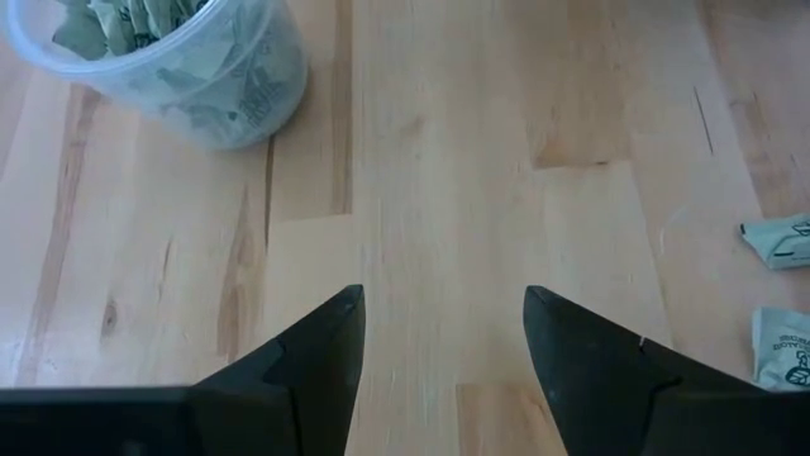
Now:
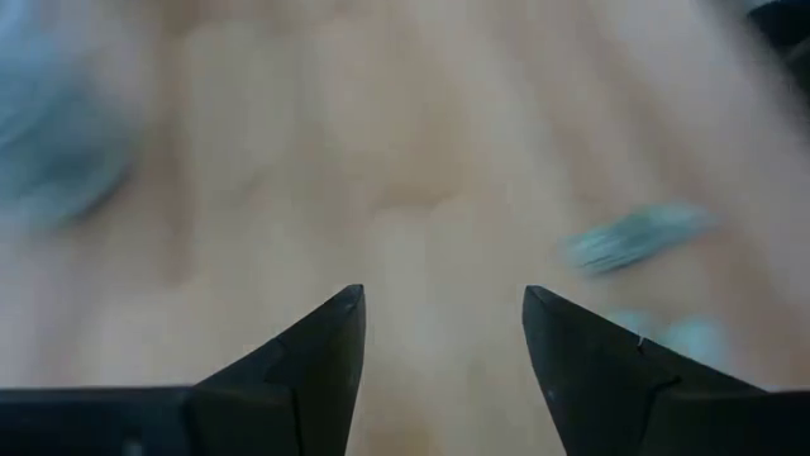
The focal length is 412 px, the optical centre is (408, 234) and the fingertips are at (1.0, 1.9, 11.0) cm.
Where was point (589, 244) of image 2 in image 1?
[781, 234]
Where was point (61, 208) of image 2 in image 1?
[247, 136]
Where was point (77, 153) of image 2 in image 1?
[264, 89]
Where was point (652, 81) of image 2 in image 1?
out of view
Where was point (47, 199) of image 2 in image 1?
[238, 128]
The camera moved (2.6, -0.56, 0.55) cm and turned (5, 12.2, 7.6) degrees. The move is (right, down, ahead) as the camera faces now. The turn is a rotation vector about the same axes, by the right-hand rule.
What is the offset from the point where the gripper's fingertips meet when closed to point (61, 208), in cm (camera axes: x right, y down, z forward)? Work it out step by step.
Match in image 1: (247, 136)
Lens distortion: small
Without the rotation = (247, 136) rotated by (-5, -12.2, -7.6) degrees = (128, 194)
Disparity in x = 128 - 61 = 67 px
Pixels from centre = 128 - 408 = -280 px
Depth = (focal length * move right - pixels from centre * move ahead) / disparity = (412 * 2.6 - (-280) * 0.55) / 67 = (1071.2 - (-154)) / 67 = 1225.2 / 67 = 18.3 cm
Right of the camera ~ -15.7 cm
Down from the camera ~ -1.2 cm
From the fingertips = (right, down, depth) - fingertips = (-15.7, -1.2, 18.3) - (1.0, 1.9, 11.0) = (-16.7, -3.1, 7.3) cm
Between the fingers? no
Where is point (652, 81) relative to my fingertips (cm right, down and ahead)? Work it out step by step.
Match in image 1: out of view, so can't triangulate
Depth ~ 21.7 cm
Right of the camera ~ 13.0 cm
Down from the camera ~ -8.2 cm
From the fingertips = (right, down, depth) - fingertips = (13.0, -8.2, 21.7) - (1.0, 1.9, 11.0) = (12.0, -10.1, 10.7) cm
Between the fingers? no
